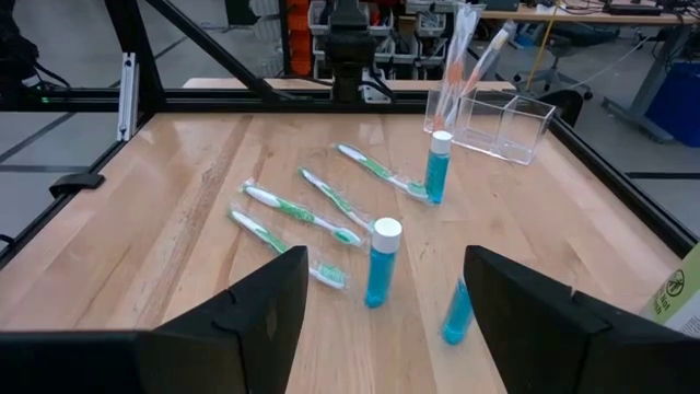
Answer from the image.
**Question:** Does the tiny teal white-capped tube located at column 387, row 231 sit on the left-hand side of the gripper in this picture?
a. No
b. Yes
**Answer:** a

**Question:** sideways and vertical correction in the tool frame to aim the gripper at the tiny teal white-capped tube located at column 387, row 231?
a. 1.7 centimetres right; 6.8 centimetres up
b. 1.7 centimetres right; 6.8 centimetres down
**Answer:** b

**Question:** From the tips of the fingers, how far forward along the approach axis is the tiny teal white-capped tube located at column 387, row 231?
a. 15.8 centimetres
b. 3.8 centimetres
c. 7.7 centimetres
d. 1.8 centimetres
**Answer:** a

